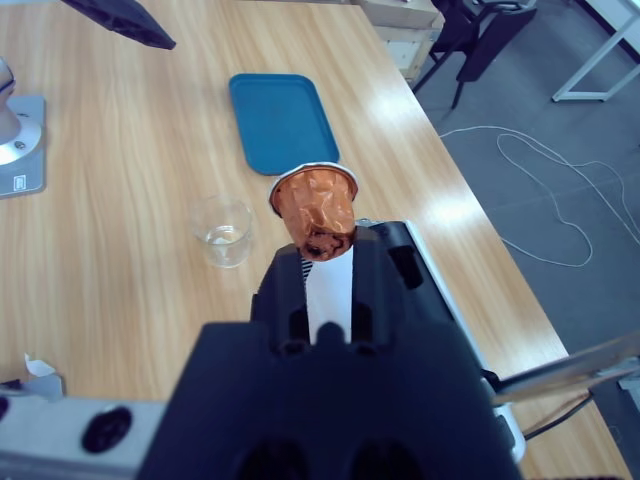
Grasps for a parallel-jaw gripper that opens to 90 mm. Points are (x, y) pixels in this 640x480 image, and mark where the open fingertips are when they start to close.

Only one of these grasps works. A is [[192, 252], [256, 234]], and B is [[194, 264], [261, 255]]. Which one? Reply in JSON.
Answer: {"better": "A", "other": "slips"}

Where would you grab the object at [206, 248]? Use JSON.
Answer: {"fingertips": [[190, 244], [256, 233]]}

